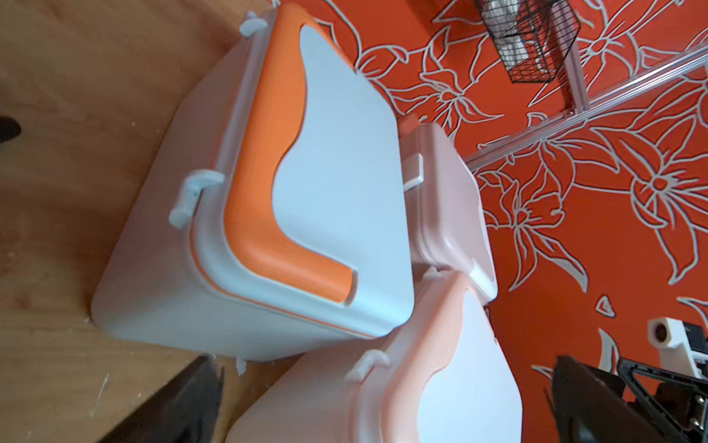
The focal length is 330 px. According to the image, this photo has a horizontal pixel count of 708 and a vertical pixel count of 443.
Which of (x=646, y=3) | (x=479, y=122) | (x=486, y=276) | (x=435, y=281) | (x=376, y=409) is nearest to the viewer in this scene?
(x=376, y=409)

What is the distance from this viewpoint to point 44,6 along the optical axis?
0.847ft

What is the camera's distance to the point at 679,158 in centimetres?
64.4

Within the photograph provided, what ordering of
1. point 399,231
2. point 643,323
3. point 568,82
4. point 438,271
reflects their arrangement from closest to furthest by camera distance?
point 399,231 < point 438,271 < point 643,323 < point 568,82

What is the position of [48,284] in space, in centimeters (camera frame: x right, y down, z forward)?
(-17.9, 3.3, 21.9)

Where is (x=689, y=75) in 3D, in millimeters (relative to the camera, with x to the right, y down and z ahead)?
(773, -311, 658)

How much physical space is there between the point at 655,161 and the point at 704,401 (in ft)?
1.941

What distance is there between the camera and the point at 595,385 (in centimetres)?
7.8

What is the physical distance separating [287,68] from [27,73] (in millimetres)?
180

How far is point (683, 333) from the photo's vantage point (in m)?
0.341

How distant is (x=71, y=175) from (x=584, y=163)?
94.1cm

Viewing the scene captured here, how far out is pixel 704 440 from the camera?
0.283 metres

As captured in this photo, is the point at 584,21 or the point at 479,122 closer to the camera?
the point at 584,21

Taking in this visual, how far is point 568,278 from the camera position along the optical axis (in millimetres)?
741

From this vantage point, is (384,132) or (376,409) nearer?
(376,409)

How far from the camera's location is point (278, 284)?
16.3cm

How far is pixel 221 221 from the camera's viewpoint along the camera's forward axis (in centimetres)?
15.3

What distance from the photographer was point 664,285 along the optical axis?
0.624 m

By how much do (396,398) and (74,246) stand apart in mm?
220

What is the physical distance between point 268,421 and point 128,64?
0.968ft

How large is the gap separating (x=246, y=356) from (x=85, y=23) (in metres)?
0.286

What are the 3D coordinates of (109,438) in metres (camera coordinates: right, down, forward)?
(-0.048, 0.039, 0.075)

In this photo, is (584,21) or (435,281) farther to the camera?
(584,21)
